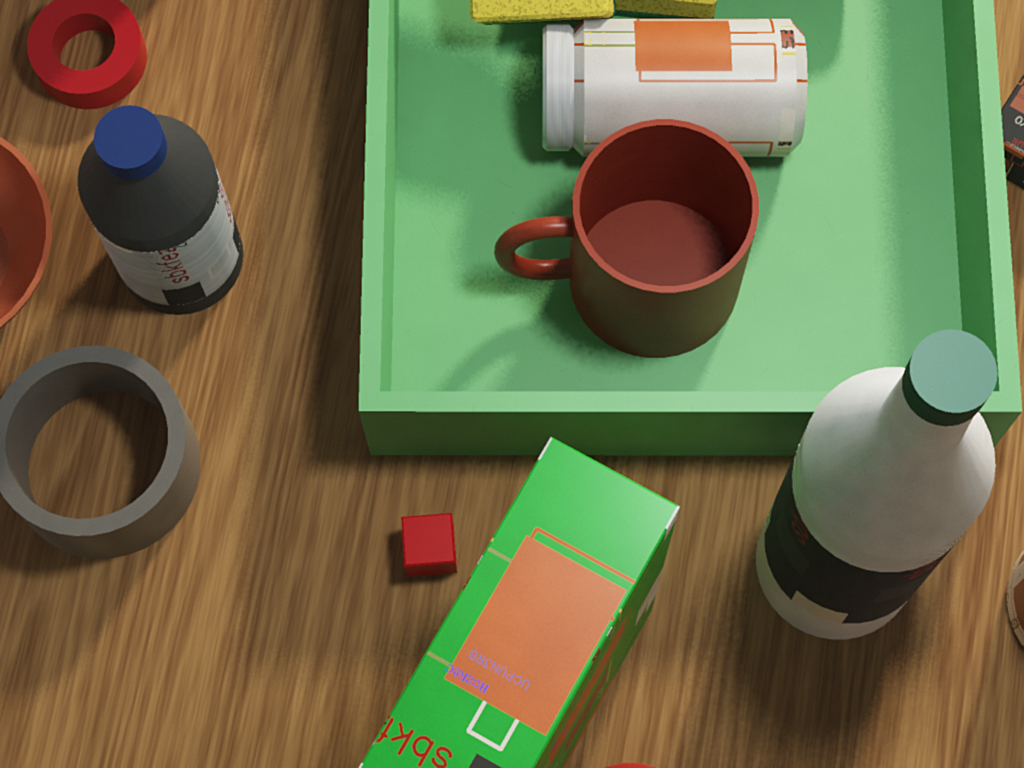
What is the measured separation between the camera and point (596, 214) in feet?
3.454

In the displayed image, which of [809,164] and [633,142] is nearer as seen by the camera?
[633,142]

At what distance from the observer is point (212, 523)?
1.029 m

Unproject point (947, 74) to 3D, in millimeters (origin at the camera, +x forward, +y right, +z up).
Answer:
(1090, 222, 158)

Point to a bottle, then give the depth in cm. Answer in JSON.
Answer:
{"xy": [160, 210], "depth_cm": 95.5}

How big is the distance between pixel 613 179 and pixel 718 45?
0.082 m

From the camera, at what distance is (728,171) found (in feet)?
3.266

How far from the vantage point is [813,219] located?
42.12 inches

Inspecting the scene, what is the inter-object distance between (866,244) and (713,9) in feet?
0.471

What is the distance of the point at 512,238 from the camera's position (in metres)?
0.987

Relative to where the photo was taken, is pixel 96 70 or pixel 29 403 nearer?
pixel 29 403

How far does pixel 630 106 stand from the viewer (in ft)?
3.361

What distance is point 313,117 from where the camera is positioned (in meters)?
1.092

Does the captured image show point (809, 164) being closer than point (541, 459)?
No

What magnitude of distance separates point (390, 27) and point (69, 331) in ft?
0.718

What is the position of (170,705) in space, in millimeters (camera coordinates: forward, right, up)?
(1003, -161, -151)

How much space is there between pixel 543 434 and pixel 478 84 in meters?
0.202

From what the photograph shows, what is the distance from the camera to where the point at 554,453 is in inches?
32.41
